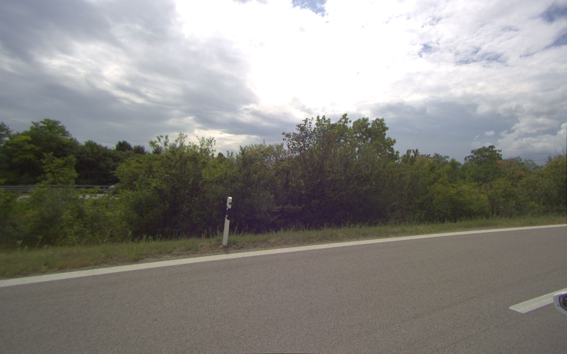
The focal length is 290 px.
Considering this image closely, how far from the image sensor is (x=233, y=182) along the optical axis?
11.3 meters

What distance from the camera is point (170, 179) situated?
11.6m

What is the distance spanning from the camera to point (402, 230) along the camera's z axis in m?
8.51

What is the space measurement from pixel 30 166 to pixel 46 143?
172 inches

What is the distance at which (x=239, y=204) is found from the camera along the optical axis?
12.1 meters

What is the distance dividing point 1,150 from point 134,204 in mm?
54075

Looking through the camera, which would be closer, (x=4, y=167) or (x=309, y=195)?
(x=309, y=195)

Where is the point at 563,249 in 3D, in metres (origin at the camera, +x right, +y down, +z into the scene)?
(6.25, 1.53, 6.55)

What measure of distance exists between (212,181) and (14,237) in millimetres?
7231

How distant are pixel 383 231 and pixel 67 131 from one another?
62.5 metres

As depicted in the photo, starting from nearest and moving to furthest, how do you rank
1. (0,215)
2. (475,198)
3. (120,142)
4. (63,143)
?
(0,215), (475,198), (63,143), (120,142)

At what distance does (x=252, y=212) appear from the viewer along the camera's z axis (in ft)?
39.7

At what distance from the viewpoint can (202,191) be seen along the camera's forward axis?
11.3m

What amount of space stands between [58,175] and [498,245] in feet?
48.9

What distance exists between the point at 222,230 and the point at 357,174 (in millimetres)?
7603

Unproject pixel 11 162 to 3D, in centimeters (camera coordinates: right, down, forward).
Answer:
(-4494, -269, 4763)

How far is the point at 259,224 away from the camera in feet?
38.6

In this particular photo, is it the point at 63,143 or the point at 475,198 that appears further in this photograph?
the point at 63,143

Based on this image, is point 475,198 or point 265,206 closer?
point 265,206

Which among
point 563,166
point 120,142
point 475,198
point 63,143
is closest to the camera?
point 475,198

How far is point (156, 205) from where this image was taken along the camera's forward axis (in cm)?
1147

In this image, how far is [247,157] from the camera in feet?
57.0

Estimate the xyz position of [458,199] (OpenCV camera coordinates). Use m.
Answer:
(10.15, 1.13, 17.12)
